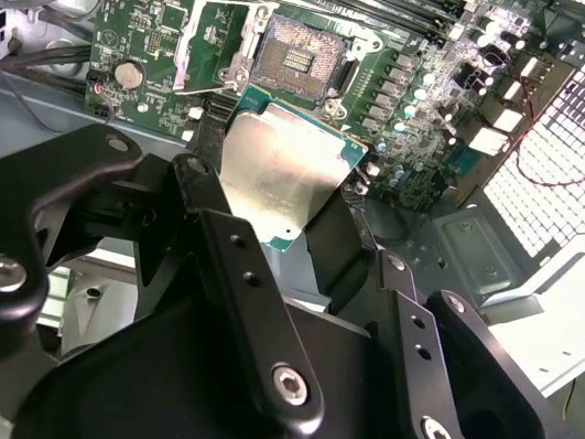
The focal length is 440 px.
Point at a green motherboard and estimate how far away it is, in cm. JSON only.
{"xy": [386, 34], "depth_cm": 30.0}
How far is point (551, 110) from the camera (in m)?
0.286
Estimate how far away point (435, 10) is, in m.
0.287
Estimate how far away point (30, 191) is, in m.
0.079
